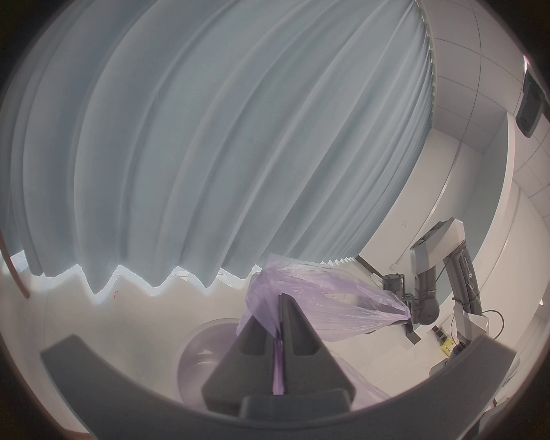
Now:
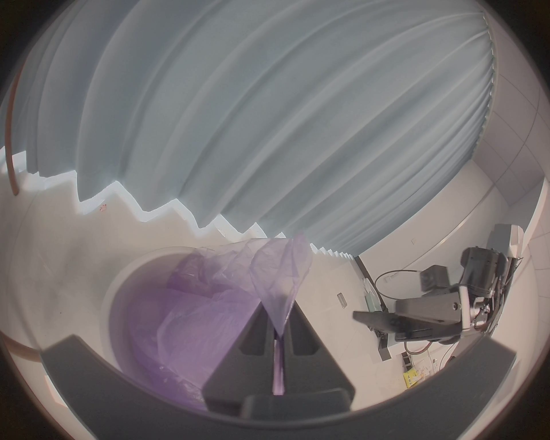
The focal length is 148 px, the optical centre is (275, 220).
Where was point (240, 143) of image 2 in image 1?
[222, 209]
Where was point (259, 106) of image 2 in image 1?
[229, 173]
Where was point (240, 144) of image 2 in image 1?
[222, 210]
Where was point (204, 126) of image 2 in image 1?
[187, 204]
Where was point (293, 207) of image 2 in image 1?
[283, 241]
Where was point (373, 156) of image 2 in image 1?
[340, 175]
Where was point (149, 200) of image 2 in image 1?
[156, 277]
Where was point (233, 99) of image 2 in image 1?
[204, 173]
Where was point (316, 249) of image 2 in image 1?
[318, 265]
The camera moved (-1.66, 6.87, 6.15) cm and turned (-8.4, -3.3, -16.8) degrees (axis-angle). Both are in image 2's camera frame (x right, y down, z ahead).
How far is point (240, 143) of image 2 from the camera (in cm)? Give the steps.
Match in image 1: (222, 209)
Lens distortion: too large to triangulate
Depth by eye ~ 35.9 cm
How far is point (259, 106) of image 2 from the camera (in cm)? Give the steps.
Match in image 1: (229, 173)
Lens distortion: too large to triangulate
Depth by eye ~ 31.0 cm
